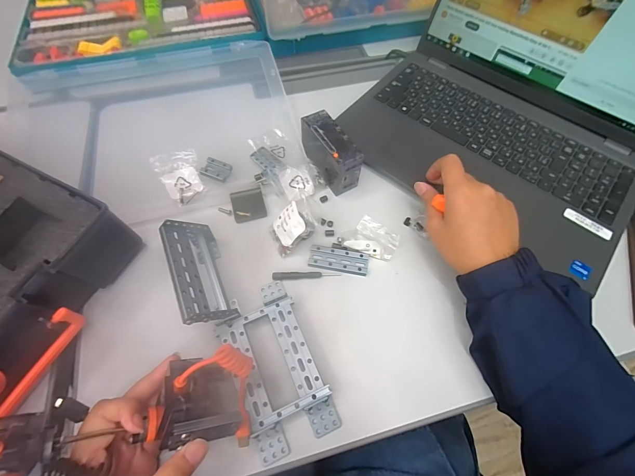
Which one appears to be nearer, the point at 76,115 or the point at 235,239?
the point at 235,239

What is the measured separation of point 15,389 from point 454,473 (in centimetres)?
46.0

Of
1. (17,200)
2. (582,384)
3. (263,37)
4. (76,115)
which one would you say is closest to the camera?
(582,384)

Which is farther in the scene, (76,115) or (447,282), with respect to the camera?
(76,115)

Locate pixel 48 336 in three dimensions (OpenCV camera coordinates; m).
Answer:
(-0.233, 0.085, 0.269)

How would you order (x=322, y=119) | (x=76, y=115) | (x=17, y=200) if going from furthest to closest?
(x=76, y=115) → (x=322, y=119) → (x=17, y=200)

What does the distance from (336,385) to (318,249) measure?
0.447ft

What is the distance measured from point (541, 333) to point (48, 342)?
1.357ft

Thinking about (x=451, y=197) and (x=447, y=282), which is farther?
(x=447, y=282)

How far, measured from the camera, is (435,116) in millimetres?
428

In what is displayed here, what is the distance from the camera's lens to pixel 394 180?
38.7 centimetres

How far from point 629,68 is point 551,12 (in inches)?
4.49

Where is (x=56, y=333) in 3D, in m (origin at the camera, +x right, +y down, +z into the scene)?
(-0.231, 0.084, 0.275)

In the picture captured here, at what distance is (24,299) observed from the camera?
240mm

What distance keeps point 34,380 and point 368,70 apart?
552 mm

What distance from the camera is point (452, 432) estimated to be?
0.421 meters

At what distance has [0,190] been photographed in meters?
0.286

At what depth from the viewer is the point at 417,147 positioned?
0.401 meters

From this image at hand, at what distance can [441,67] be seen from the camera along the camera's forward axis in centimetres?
47.6

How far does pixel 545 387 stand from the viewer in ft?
0.784

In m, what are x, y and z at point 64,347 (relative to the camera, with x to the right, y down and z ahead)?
(-0.232, 0.101, 0.284)

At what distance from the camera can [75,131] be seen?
1.367 feet

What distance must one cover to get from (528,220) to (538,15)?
272 millimetres
